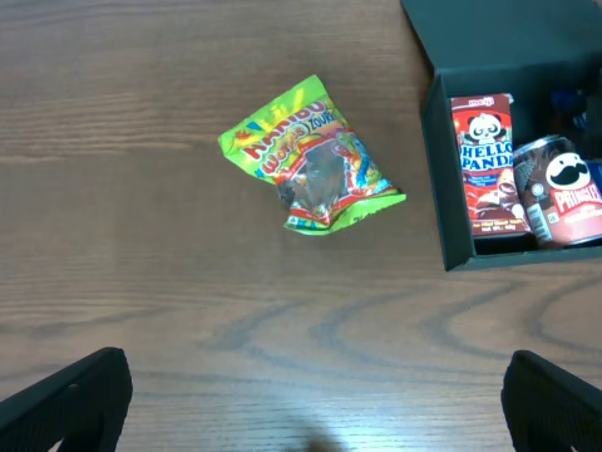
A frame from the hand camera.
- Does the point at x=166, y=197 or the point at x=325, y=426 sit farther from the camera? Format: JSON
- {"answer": "point at x=166, y=197"}
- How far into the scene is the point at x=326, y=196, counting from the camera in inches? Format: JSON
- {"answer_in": 16.1}
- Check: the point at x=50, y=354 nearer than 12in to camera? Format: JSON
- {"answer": false}
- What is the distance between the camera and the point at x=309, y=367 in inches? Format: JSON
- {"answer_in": 16.0}
